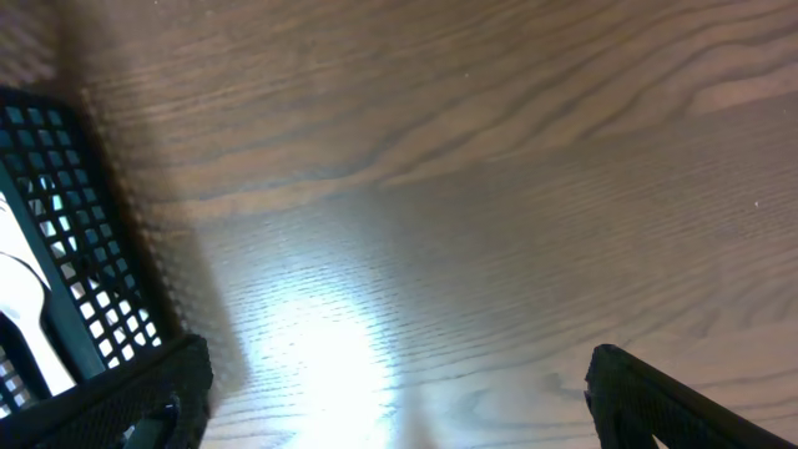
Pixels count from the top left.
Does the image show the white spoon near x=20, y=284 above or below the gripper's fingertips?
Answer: Above.
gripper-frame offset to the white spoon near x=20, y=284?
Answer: 265 mm to the left, then 86 mm down, then 165 mm forward.
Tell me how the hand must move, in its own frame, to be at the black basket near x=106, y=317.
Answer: 180 mm to the left, then 86 mm down, then 129 mm forward.
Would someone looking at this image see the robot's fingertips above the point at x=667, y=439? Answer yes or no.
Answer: Yes.
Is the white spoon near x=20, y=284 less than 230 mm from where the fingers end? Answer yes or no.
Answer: No.
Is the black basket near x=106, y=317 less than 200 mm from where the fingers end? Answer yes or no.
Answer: No.
